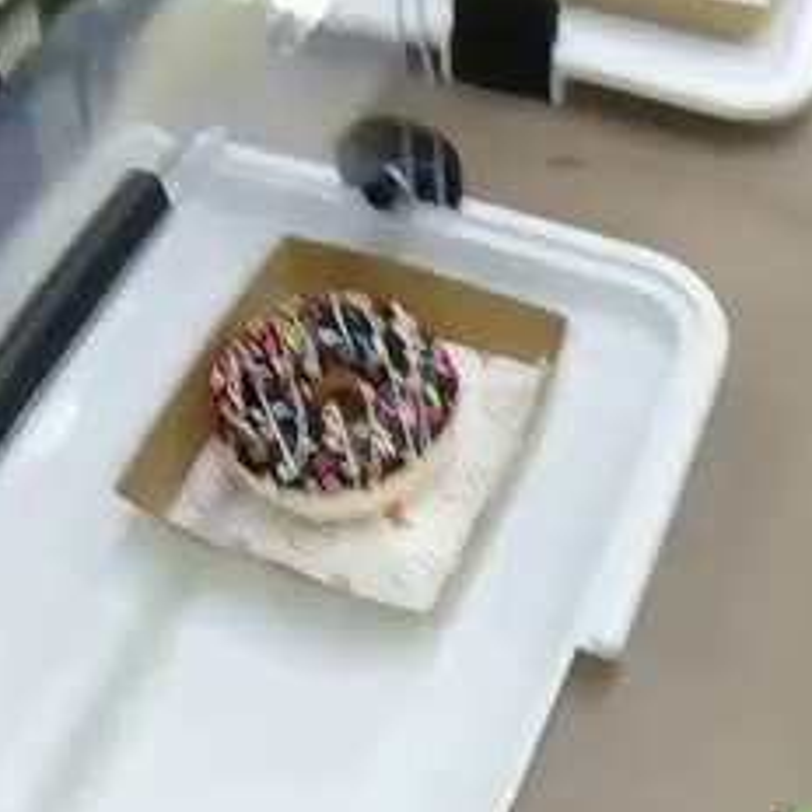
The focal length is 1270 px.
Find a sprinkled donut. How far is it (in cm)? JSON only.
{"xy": [334, 393], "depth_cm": 47.4}
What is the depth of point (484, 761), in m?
0.426
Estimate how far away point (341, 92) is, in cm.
58.9
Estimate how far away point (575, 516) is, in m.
0.475
